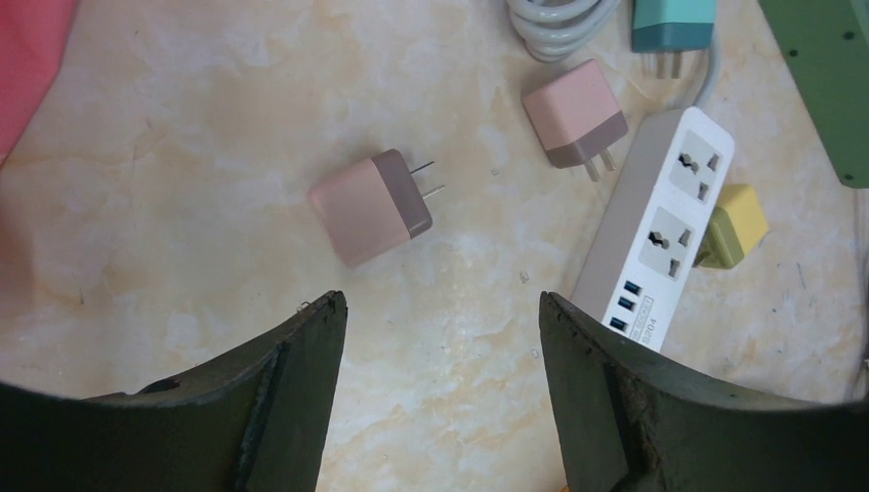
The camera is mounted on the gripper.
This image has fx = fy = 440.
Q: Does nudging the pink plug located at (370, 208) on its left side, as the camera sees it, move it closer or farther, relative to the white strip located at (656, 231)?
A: closer
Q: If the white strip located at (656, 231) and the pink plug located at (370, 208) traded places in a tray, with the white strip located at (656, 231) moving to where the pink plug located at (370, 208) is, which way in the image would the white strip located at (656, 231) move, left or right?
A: left
